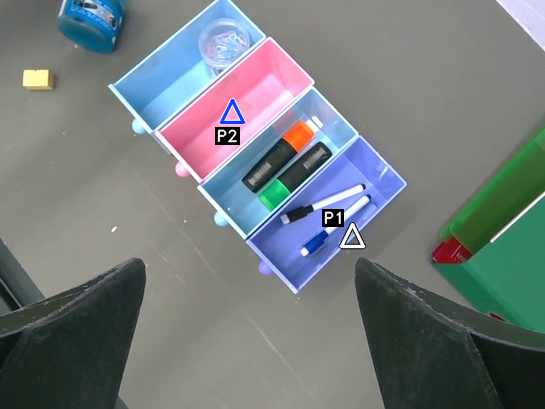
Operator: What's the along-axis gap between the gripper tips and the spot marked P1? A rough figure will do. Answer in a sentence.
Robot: The forward distance from the fingertips along the gripper's pointing direction to the spot marked P1 is 142 mm.
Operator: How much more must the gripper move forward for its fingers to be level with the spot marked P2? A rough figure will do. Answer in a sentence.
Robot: The spot marked P2 lies ahead of the gripper tips, along the gripper axis, by 312 mm.
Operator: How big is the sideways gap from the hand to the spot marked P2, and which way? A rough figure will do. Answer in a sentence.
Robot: The lateral move that lines the hand up with the spot marked P2 is 28 mm left.
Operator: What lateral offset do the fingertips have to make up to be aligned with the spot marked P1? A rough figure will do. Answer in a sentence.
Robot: With respect to the gripper tips, the lateral displacement of the spot marked P1 is 103 mm right.
